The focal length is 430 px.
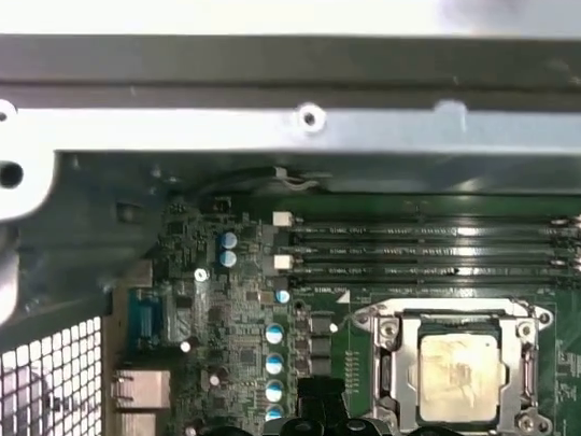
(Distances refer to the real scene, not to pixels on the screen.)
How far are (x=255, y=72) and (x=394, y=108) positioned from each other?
23 millimetres

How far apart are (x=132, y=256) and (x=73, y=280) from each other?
0.118 feet

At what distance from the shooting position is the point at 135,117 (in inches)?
2.73

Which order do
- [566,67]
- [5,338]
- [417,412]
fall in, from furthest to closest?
[417,412] > [5,338] > [566,67]

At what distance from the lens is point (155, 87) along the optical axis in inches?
2.72

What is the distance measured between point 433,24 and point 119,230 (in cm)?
20.7

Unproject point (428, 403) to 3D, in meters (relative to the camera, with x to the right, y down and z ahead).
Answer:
(0.068, 0.091, 0.206)

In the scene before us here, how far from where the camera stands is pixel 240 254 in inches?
8.54

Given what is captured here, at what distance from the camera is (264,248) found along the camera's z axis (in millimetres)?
216

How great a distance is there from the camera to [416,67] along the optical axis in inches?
2.71

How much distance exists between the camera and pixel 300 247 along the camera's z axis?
0.697 ft

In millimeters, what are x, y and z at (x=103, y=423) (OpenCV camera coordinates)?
(-80, 88, 180)

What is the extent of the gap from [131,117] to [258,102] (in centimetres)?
2.1

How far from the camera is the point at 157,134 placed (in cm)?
6.9

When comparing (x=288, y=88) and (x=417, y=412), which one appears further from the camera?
(x=417, y=412)

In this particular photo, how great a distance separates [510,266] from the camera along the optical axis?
0.214m

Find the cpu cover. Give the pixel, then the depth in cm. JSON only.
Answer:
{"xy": [393, 371], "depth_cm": 20.8}

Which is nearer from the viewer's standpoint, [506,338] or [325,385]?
[325,385]
